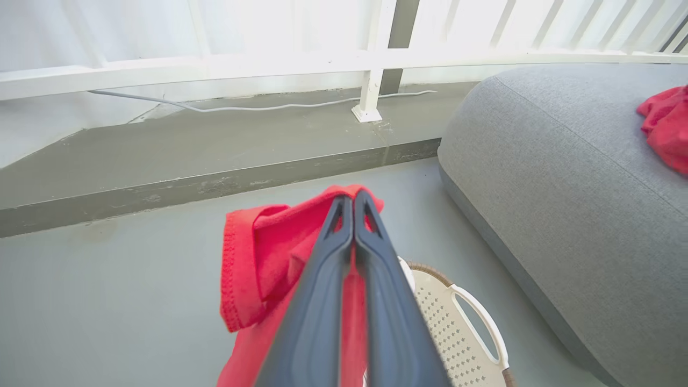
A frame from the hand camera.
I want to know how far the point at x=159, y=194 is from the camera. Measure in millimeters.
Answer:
Approx. 554 millimeters
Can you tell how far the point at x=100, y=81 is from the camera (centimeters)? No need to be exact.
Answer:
Approx. 48 centimeters
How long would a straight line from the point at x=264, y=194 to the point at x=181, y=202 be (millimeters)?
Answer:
Approx. 184 millimeters
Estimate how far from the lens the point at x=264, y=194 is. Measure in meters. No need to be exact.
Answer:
Approx. 0.64 meters
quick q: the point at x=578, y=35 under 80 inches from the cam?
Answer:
Yes
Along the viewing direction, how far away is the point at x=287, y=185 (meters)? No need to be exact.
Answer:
Approx. 0.66 meters
